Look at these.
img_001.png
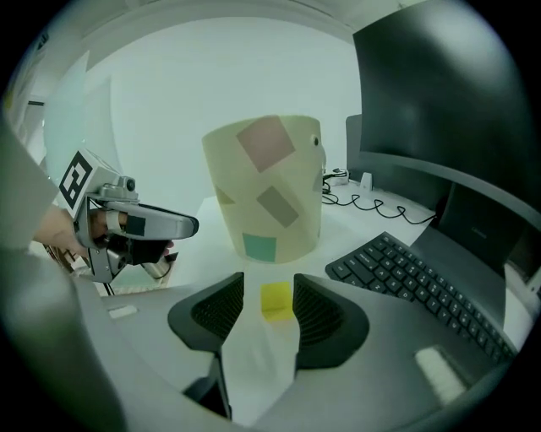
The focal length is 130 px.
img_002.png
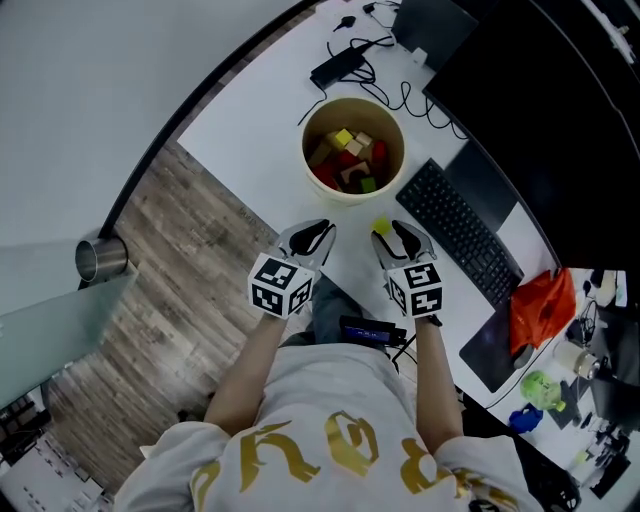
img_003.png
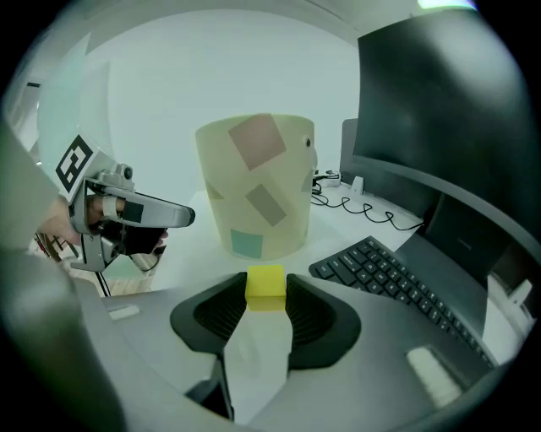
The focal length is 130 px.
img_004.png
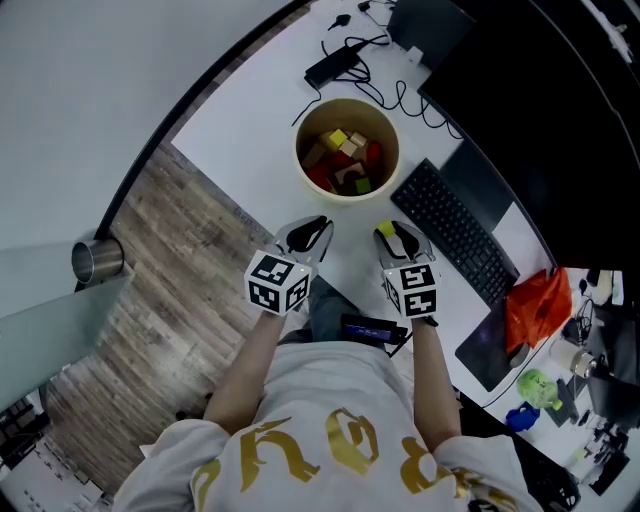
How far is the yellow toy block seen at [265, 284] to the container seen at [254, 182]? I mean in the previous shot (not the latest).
about 9.6 centimeters

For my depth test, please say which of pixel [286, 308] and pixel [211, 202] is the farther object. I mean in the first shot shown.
pixel [211, 202]

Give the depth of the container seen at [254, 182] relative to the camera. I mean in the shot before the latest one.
about 12.8 centimeters

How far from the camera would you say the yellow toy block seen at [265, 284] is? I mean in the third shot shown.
about 9.5 centimeters

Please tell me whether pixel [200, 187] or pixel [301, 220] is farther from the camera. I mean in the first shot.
pixel [200, 187]

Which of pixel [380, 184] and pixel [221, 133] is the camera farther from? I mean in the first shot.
pixel [380, 184]

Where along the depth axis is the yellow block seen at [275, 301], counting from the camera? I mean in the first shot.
about 10.4 centimeters

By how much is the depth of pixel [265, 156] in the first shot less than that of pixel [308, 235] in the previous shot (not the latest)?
11.6 centimeters

